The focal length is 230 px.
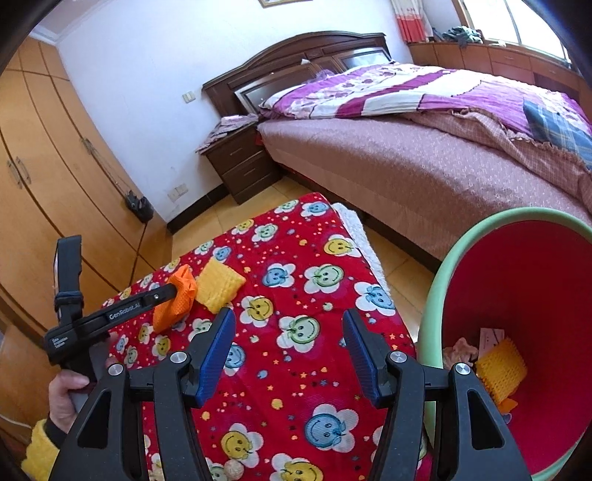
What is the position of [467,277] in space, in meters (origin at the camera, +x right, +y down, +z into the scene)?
(0.160, 0.022, 0.162)

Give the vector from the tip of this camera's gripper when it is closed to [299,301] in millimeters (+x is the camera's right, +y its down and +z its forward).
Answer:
(6, 7, 76)

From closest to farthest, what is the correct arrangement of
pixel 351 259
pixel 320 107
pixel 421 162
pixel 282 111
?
pixel 351 259 → pixel 421 162 → pixel 320 107 → pixel 282 111

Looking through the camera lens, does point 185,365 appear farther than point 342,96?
No

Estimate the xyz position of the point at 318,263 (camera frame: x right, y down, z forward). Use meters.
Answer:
(0.027, 0.010, 0.227)

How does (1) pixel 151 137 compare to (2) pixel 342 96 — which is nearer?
(2) pixel 342 96

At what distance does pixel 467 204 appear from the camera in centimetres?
38.3

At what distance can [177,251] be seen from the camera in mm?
1652

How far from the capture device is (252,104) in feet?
4.927

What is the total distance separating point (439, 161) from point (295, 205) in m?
0.406

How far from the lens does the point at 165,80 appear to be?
1.205 m

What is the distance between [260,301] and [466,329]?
291 mm

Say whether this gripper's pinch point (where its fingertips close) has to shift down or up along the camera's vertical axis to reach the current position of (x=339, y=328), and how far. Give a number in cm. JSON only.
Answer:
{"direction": "down", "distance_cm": 2.2}

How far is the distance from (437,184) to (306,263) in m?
0.432

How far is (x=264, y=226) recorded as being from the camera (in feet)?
1.036

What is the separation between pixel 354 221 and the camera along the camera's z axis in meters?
0.337

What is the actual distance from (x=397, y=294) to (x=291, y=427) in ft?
2.286

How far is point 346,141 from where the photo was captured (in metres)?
0.725

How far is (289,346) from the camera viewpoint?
0.583 ft

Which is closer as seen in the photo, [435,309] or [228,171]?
[435,309]

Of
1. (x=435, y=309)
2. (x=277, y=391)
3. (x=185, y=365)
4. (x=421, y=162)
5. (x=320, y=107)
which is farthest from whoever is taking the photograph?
(x=320, y=107)

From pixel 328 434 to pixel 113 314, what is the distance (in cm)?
19.5

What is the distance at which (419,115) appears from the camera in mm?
582

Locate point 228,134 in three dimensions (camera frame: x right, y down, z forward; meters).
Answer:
(-0.447, -0.849, 1.438)

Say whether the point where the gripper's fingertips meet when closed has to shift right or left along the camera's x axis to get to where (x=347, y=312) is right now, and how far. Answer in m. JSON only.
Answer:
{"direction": "right", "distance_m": 0.027}

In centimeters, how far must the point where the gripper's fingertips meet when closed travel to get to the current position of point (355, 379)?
6.7

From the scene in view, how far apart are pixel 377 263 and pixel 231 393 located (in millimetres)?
214
